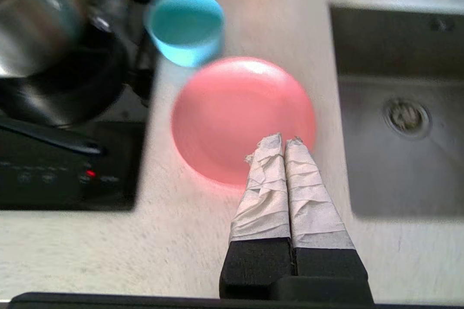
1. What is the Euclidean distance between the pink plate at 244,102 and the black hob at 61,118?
25.5 cm
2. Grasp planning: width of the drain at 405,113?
11.4 cm
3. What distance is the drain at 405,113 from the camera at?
68.9 cm
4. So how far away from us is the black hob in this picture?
39.1 cm
